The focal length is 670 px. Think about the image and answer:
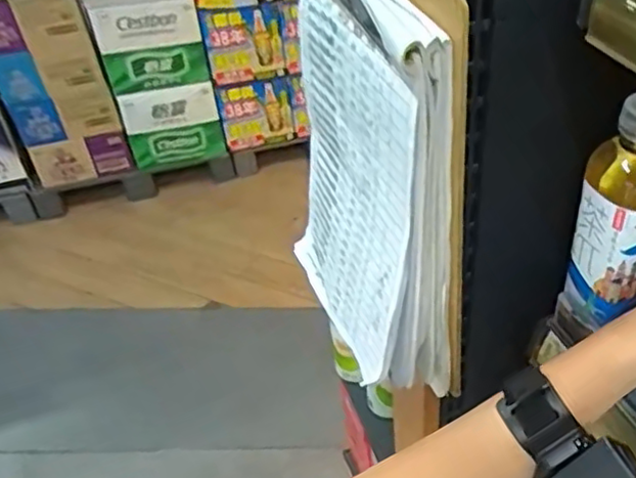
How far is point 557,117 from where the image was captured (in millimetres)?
510

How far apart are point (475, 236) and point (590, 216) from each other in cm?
9.4

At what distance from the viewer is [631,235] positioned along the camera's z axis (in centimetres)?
41.7

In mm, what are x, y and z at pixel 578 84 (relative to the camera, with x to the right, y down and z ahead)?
(207, -123, 513)

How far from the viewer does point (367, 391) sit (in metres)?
1.14

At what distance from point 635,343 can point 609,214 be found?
0.346ft

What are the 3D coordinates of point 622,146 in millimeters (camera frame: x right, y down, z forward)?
(208, -64, 431)

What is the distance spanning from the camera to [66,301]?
2751mm

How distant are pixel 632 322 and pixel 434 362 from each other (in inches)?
6.53

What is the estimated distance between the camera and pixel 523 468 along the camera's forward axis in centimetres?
38.6

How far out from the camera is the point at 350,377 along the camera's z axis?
1.19 metres

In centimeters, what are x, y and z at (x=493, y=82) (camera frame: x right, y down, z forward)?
(11.8, -10.3, 43.9)

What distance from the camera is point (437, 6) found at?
347mm

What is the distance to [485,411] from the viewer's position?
393 millimetres

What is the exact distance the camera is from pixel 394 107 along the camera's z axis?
0.39 m

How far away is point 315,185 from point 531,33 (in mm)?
221
